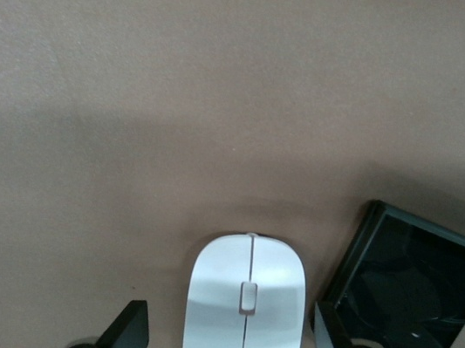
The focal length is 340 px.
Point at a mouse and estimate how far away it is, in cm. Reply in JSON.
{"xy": [246, 293], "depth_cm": 15.3}
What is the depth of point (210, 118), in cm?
15.5
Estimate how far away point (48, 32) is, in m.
0.143
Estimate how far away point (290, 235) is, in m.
0.171
